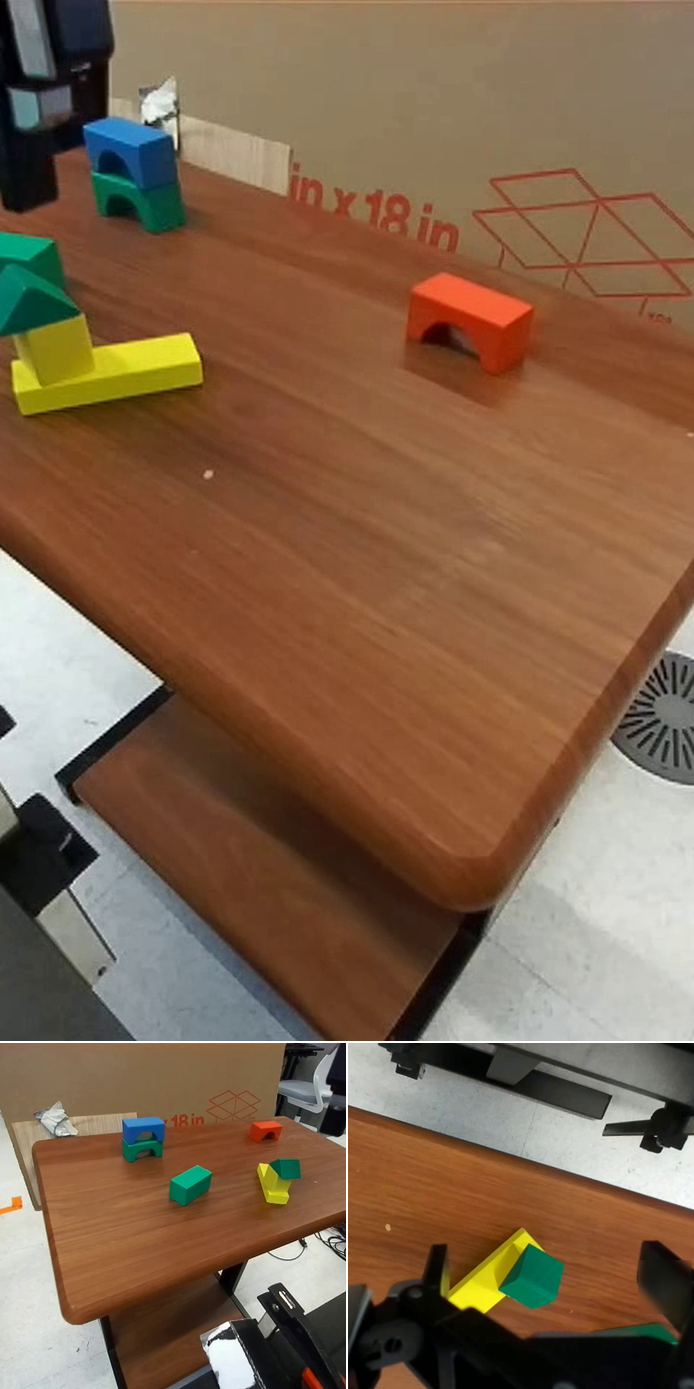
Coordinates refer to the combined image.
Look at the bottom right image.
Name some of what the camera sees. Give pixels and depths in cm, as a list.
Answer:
- yellow bar [478,1288]: 28.0 cm

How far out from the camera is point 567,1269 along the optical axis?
311 millimetres

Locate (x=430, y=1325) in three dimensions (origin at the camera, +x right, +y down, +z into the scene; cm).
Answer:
(-2.4, 3.0, 9.3)

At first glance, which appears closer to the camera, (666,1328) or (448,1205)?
(448,1205)

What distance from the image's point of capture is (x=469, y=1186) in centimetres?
28.2

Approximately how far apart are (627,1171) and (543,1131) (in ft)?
1.03

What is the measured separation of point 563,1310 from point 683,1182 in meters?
1.07

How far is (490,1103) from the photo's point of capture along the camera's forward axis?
3.514ft

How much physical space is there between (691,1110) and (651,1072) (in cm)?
5.0

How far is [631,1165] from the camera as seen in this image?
1202mm

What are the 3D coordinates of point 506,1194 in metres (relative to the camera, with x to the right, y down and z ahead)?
(-0.012, -0.017, 0.288)

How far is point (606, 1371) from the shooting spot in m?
0.09

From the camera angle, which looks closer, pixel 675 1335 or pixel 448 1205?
pixel 448 1205

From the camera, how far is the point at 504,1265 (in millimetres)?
275

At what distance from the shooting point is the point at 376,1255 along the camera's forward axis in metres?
0.28

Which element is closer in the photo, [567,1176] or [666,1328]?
[567,1176]

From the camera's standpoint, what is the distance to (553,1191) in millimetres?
293

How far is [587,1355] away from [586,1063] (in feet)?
0.84
